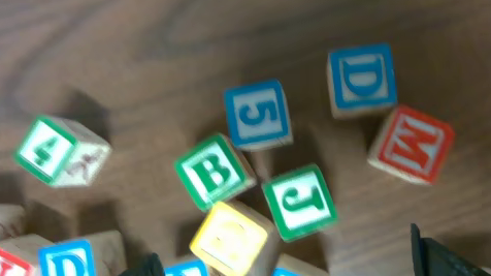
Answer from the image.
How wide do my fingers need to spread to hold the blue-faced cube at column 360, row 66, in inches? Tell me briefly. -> Around 1.3 inches across.
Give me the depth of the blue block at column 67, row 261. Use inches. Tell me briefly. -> About 7.0 inches from the camera.
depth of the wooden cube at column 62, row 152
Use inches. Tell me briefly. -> Roughly 7.2 inches.
